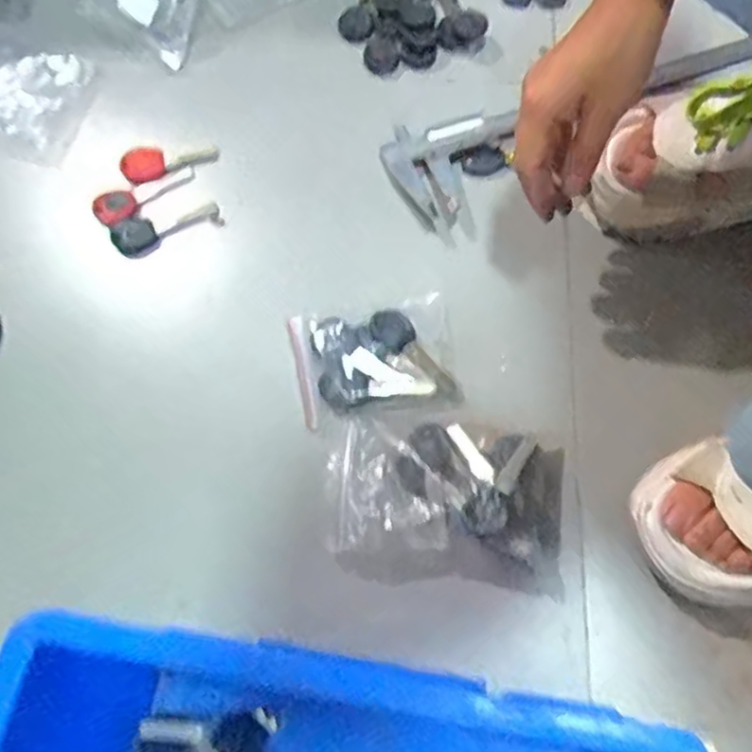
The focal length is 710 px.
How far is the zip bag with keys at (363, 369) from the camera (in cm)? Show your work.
Endpoints: (295, 375), (447, 346)
True size ≈ 10.6 cm
Apparent size = √((447 - 295)² + (375 - 346)²) = 155 px
Distance = focal length × true size / apparent size = 710 × 10.6 / 155 = 48.6 cm
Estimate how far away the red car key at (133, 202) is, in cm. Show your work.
Endpoints: (95, 218), (192, 171)
True size ≈ 8.0 cm
Apparent size = √((192 - 95)² + (218 - 171)²) = 108 px
Distance = focal length × true size / apparent size = 710 × 8.0 / 108 = 52.6 cm
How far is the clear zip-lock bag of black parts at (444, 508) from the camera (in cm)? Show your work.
Endpoints: (329, 506), (562, 506)
True size ≈ 14.7 cm
Apparent size = 562 - 329 = 233 px
Distance = focal length × true size / apparent size = 710 × 14.7 / 233 = 44.8 cm
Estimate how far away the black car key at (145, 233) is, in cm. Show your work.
Endpoints: (113, 245), (218, 205)
True size ≈ 8.3 cm
Apparent size = √((218 - 113)² + (245 - 205)²) = 112 px
Distance = focal length × true size / apparent size = 710 × 8.3 / 112 = 52.6 cm
